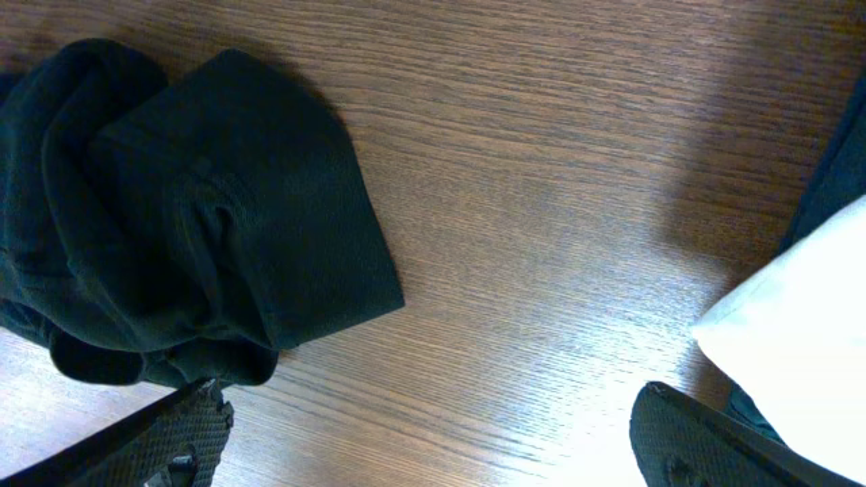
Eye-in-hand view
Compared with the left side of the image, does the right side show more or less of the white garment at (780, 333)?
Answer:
more
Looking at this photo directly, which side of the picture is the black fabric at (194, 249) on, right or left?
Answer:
left
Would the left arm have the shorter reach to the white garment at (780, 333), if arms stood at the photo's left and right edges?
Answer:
no
